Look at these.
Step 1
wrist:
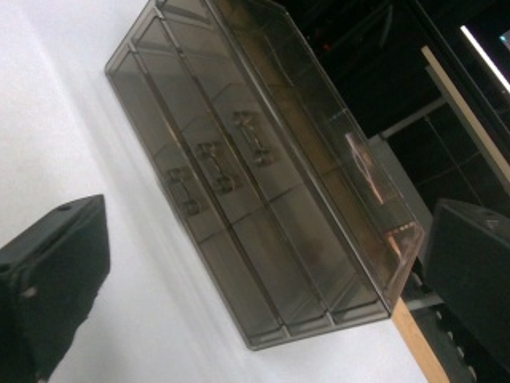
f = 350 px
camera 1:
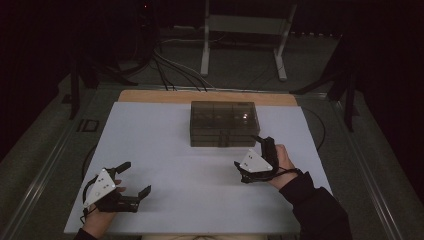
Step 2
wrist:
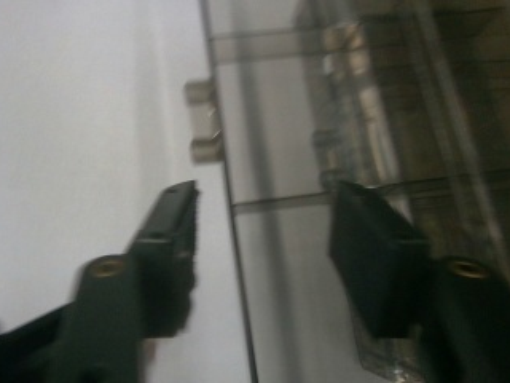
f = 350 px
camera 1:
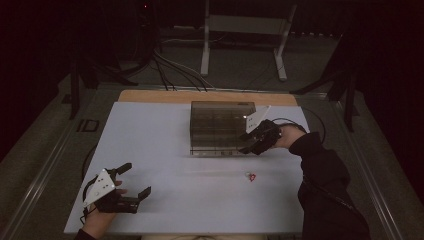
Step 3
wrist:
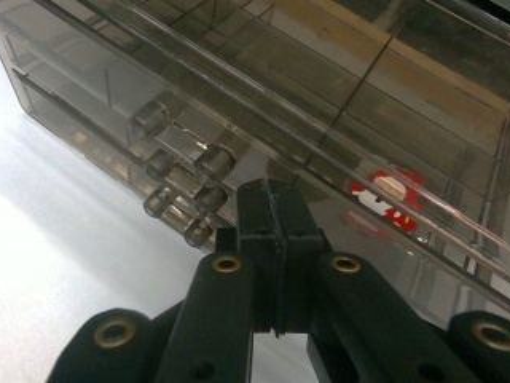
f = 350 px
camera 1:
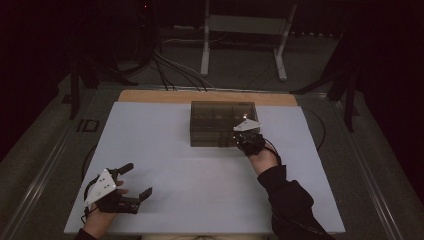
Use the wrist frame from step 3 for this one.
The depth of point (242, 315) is 2.2 inches.
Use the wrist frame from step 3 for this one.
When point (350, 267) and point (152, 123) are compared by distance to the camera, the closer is point (350, 267).
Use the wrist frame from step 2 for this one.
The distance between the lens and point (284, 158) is 8.9 inches.
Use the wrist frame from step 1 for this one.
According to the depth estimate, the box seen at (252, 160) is 8.1 inches from the camera.
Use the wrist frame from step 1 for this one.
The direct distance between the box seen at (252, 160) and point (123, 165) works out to 3.7 inches.
